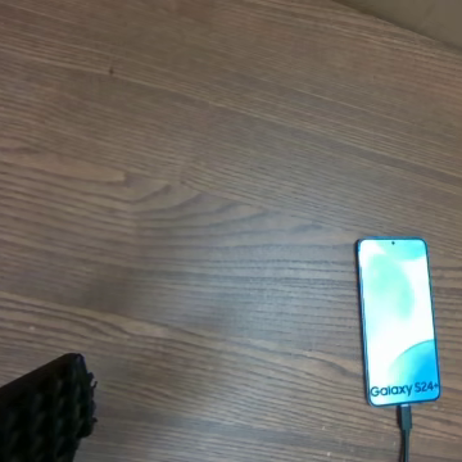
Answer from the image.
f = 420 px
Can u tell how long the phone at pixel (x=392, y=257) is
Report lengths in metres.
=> approx. 0.158 m
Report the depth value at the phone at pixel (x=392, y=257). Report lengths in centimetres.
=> approx. 41.3 cm
